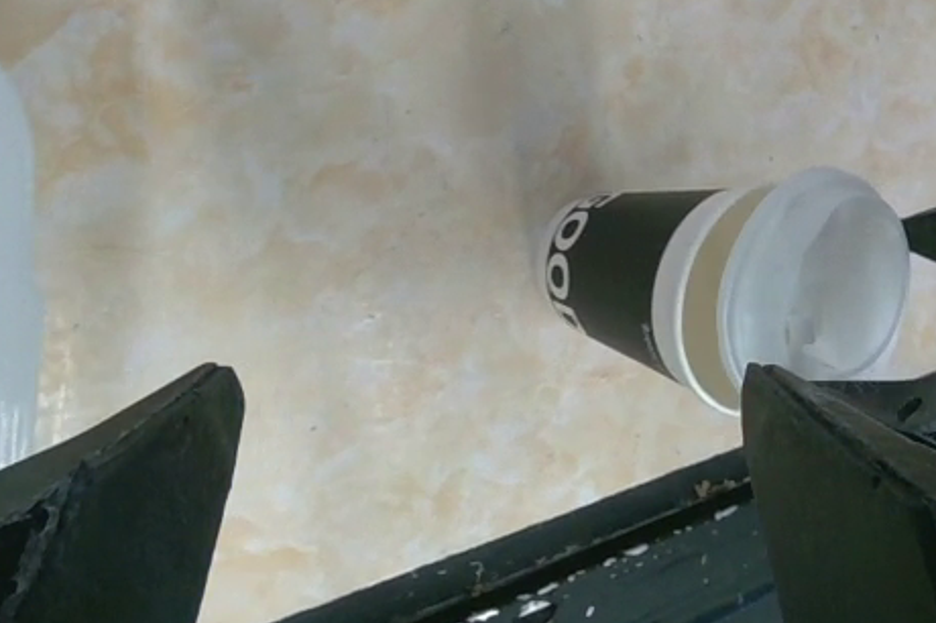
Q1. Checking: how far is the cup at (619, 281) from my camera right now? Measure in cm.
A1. 33.6 cm.

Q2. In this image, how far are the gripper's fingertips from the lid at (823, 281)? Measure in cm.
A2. 19.0 cm.

